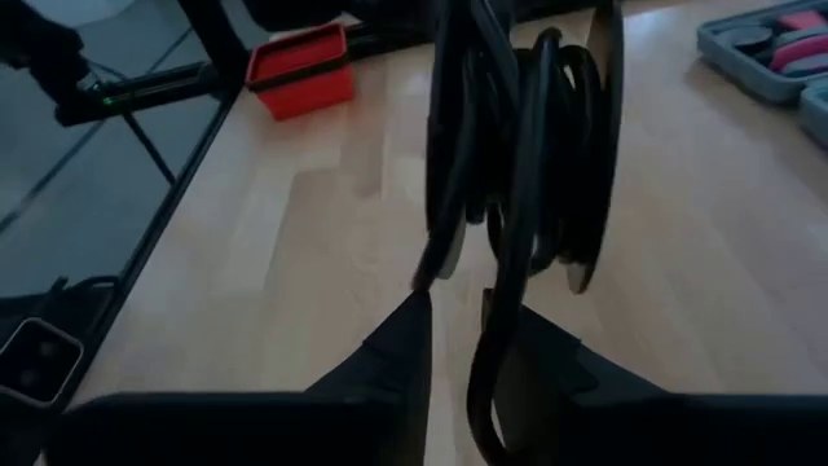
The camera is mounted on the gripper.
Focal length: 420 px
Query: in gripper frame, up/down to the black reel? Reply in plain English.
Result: Estimate: 4.9 cm up.
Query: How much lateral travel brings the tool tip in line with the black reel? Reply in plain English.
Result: 1.0 cm to the right.
